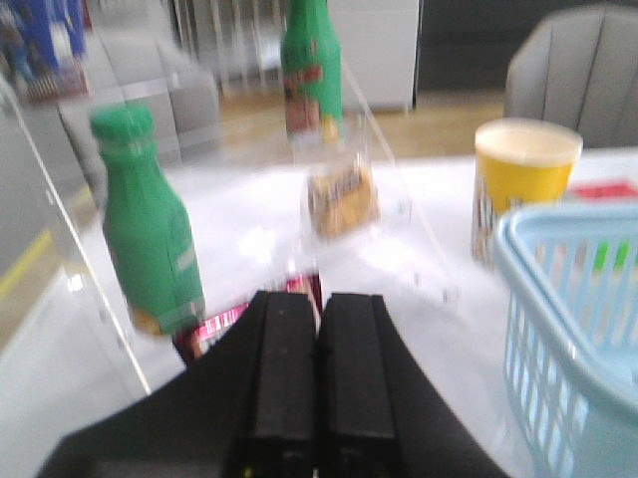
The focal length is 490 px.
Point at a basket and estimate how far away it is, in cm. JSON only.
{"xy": [565, 259], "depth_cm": 44.8}
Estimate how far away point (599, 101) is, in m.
1.508
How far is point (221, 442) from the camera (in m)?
0.064
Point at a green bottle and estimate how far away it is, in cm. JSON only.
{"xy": [147, 226], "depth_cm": 36.9}
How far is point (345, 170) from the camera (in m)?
0.530
